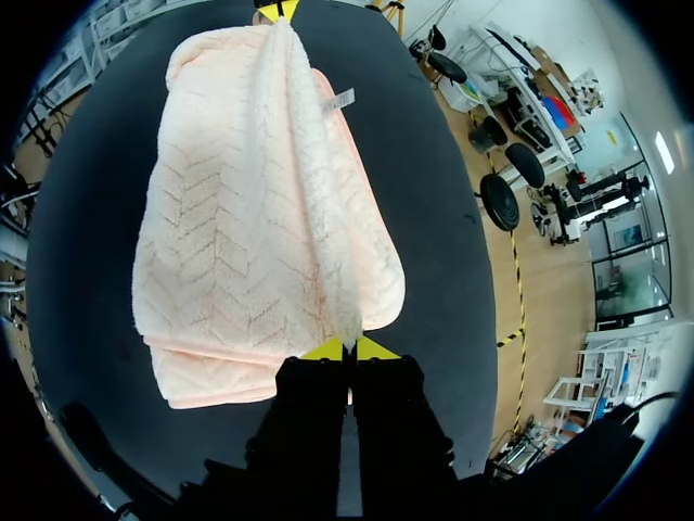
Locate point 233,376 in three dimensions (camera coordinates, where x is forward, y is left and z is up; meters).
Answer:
(0.129, 0.083, -0.083)

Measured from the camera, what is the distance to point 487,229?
4.483ft

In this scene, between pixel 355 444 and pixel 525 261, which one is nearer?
pixel 355 444

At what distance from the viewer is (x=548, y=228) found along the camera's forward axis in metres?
1.778

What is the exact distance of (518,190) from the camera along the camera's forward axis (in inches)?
66.25

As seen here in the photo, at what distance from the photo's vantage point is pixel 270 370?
0.140 m

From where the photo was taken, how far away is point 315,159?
0.471 feet

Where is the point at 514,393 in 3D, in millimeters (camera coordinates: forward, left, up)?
(1211, -1273, -1066)

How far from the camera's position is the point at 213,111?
160 millimetres

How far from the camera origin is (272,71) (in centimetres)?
16.8

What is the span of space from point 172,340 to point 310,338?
10.0 centimetres

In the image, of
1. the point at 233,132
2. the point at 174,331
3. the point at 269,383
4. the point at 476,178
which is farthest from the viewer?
the point at 476,178

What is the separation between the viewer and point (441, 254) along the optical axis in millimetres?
238

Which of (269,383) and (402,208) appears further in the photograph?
(402,208)

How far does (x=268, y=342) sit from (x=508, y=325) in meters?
1.669

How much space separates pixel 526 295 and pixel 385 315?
72.54 inches

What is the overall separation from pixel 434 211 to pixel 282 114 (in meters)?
0.189

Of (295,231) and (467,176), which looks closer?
(295,231)

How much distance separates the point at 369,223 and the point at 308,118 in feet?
0.352

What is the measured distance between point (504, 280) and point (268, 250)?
1.642m

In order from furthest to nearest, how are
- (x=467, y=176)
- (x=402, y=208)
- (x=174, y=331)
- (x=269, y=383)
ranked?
(x=467, y=176) → (x=402, y=208) → (x=269, y=383) → (x=174, y=331)

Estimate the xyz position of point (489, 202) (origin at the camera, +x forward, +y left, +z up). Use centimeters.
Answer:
(90.2, -63.7, 25.5)

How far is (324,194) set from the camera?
138mm
